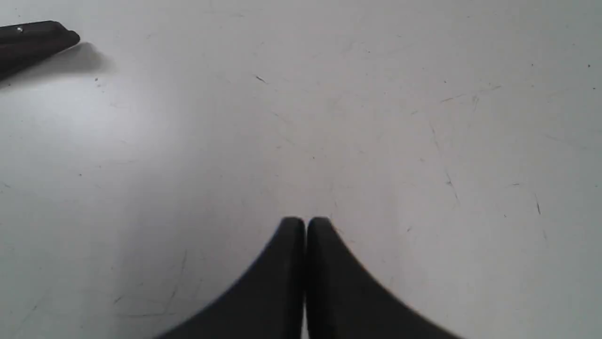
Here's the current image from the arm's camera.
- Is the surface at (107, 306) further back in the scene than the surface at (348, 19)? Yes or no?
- no
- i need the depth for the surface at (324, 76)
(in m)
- 0.304 m
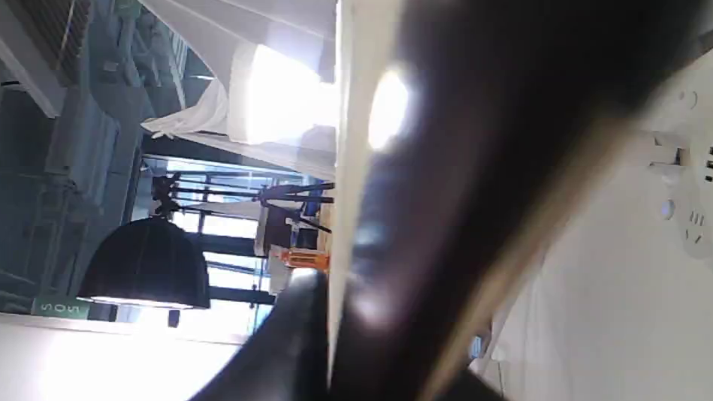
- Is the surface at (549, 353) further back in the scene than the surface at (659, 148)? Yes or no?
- yes
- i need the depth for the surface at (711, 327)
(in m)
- 0.534 m
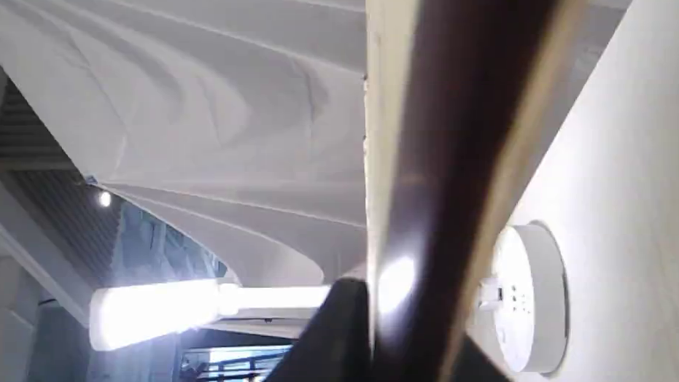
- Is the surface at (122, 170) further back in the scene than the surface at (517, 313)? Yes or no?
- yes
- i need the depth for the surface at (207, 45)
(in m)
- 1.592 m
